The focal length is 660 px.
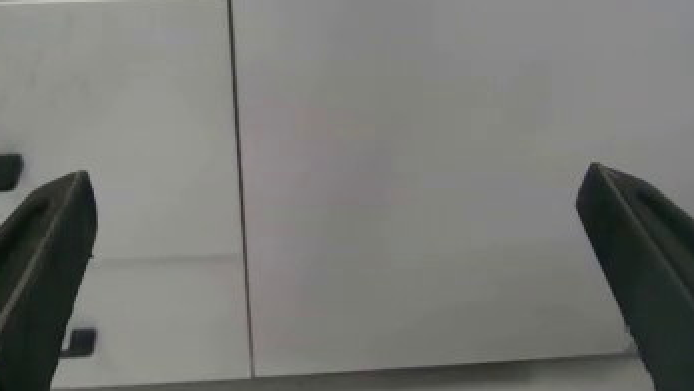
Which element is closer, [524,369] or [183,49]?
[183,49]

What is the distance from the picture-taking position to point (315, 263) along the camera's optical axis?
0.506m

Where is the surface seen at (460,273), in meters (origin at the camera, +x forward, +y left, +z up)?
(0.542, -0.091, -0.064)

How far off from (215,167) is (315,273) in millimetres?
142

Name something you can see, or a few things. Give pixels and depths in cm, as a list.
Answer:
- closed white cabinet door (496, 91): 39.9 cm

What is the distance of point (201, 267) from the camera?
0.491 m

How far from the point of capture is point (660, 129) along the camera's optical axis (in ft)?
1.464

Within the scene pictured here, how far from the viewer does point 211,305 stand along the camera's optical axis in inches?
20.90

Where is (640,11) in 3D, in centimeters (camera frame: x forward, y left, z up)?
(37.1, -15.8, 10.0)

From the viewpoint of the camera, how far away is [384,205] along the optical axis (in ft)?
1.524

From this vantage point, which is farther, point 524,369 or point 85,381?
point 524,369

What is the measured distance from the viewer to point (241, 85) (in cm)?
36.9

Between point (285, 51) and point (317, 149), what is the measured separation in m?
0.078

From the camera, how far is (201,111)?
37.9cm

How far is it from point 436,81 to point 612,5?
0.327 ft

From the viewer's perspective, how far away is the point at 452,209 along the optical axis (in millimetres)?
479

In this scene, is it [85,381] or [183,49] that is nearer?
[183,49]

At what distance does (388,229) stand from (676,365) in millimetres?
389
